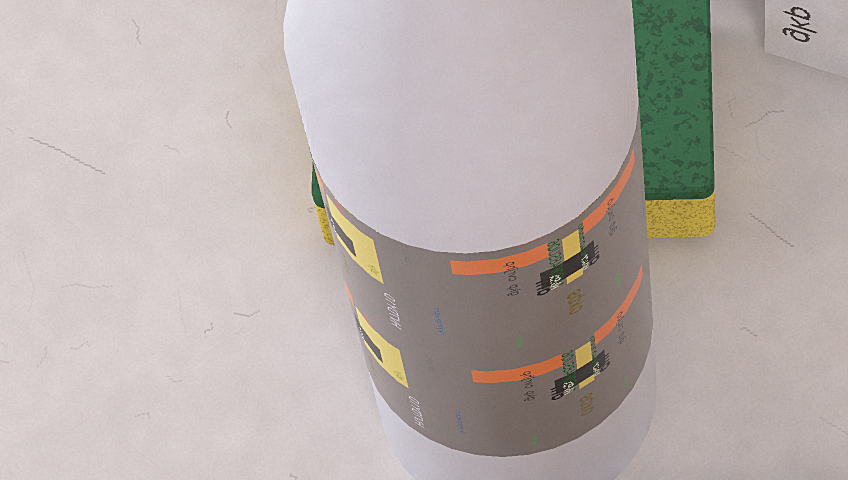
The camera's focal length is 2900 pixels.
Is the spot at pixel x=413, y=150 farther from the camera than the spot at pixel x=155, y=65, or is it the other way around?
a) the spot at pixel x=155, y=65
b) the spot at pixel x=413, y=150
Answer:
a
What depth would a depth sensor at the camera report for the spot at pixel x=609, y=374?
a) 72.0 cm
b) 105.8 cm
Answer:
a
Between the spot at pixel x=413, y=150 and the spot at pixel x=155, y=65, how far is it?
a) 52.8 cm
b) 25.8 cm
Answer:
b
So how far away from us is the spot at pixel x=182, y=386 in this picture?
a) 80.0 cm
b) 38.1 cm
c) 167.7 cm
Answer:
a
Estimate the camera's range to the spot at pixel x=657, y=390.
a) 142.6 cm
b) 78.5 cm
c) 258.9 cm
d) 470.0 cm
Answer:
b
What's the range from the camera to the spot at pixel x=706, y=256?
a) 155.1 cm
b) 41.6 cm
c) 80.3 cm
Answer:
c
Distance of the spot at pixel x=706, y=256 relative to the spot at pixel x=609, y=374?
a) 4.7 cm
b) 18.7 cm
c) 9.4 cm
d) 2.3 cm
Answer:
c
